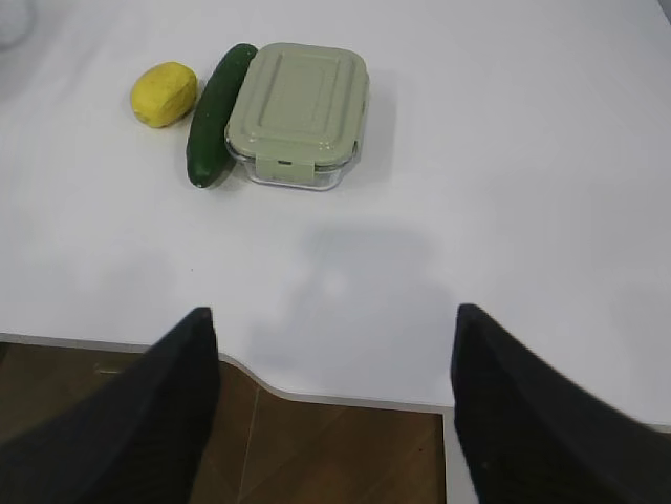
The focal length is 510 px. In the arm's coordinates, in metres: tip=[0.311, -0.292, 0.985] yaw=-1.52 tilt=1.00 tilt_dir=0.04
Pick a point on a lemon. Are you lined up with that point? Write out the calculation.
Lemon: pixel (164, 93)
Spot straight below the gripper: (320, 479)
Gap right in the picture ≈ -0.138 m
Gap up in the picture ≈ 0.305 m
Picture right, in the arm's axes = (cos(yaw), sin(yaw)) = (cos(-1.52), sin(-1.52)) = (0.051, -0.999)
Picture up, in the arm's axes = (-sin(yaw), cos(yaw)) = (0.999, 0.051)
Move = gap right * picture right + gap up * picture up = -0.138 * (0.051, -0.999) + 0.305 * (0.999, 0.051) = (0.298, 0.153) m
Target = tip + move = (0.311, -0.292) + (0.298, 0.153) = (0.609, -0.139) m
Distance to move = sqrt(0.298^2 + 0.153^2) = 0.335 m
Lined up (within 0.02 m)? 0.335 >= 0.02, so no
